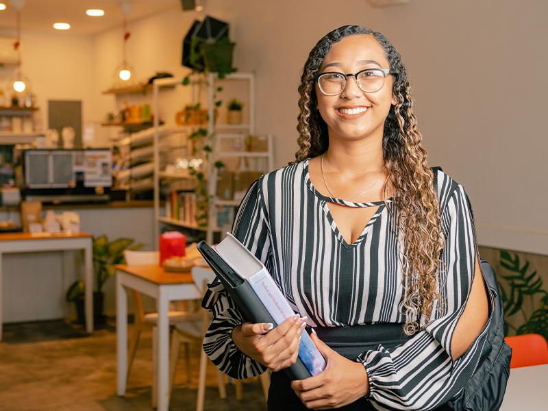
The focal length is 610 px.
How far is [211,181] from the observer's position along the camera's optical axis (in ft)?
17.9

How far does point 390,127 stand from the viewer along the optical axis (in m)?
1.35

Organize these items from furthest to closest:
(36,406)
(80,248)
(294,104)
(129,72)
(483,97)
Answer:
(129,72) > (80,248) > (294,104) > (36,406) > (483,97)

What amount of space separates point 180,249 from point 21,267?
253 centimetres

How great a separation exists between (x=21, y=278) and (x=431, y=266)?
5.46m

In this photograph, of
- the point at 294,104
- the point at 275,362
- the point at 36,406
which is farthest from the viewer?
the point at 294,104

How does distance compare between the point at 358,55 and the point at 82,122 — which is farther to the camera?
the point at 82,122

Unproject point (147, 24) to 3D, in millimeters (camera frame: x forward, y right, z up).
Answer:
(7656, -1591, 2281)

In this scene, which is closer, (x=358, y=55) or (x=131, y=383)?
(x=358, y=55)

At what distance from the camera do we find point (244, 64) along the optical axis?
5.75 meters

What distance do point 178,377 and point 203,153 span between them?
2280mm

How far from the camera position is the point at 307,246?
4.07 feet

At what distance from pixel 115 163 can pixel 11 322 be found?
304 centimetres

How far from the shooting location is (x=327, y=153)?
1.35 meters

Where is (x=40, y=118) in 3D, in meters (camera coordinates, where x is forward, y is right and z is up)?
(9.11, -3.50, 1.31)

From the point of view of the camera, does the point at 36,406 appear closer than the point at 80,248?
Yes

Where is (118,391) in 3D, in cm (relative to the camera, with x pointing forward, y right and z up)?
(399, -102, -122)

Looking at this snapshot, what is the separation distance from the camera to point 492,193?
3184mm

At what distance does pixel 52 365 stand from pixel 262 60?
3.07 metres

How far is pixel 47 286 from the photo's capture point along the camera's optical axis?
5.97 m

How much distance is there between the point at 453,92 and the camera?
339cm

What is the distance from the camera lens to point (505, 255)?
3158 mm

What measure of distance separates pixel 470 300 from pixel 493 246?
214 cm
